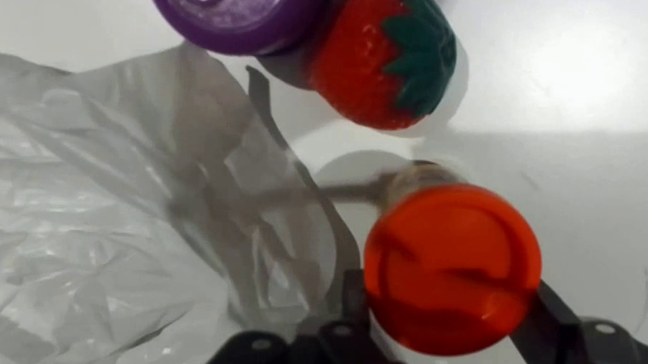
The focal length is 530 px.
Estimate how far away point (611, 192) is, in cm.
20.0
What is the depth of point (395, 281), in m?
0.147
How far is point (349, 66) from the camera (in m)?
0.147
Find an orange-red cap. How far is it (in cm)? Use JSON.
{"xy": [458, 243], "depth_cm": 14.4}
